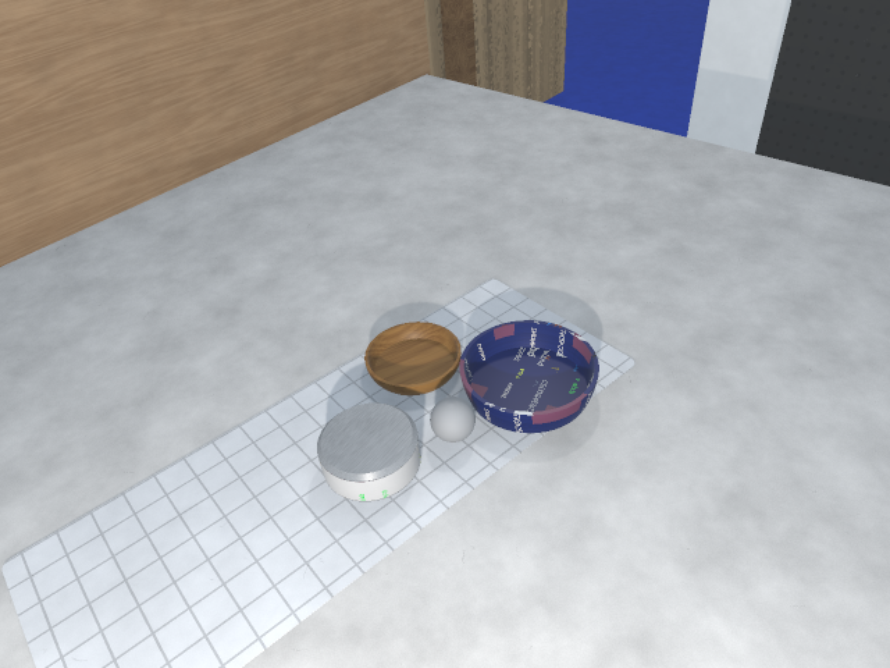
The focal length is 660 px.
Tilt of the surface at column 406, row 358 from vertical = 90°
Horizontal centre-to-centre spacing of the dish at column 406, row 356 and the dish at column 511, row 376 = 12cm
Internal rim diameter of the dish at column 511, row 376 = 12cm
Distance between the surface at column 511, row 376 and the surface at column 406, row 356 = 11cm
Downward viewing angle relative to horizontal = 40°
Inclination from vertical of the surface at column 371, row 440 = 90°
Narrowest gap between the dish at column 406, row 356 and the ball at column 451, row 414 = 3cm
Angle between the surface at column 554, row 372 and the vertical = 90°
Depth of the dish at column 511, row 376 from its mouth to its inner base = 3cm
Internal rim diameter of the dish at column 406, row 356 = 9cm
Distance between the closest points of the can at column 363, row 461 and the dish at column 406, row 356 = 3cm
